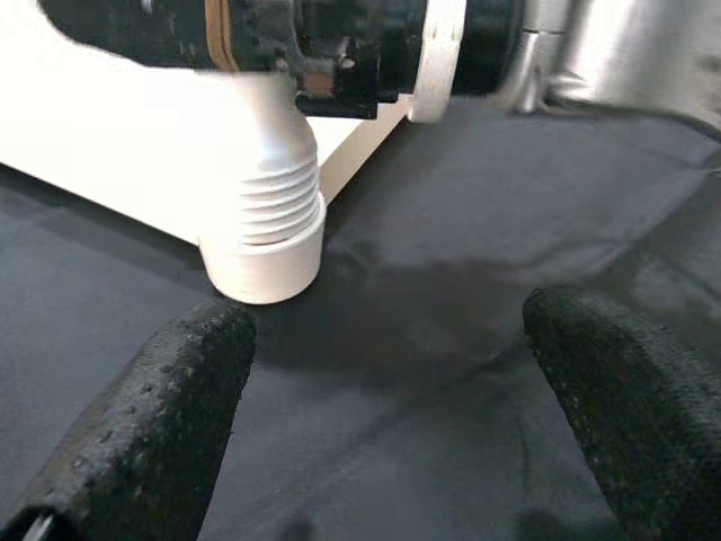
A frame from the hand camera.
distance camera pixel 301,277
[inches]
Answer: 6.8
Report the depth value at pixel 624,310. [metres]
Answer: 0.083
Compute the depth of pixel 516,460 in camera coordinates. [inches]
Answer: 5.4
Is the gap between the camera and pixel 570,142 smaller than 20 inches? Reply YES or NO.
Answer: YES
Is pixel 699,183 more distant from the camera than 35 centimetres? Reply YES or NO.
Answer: NO
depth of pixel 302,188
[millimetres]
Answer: 145
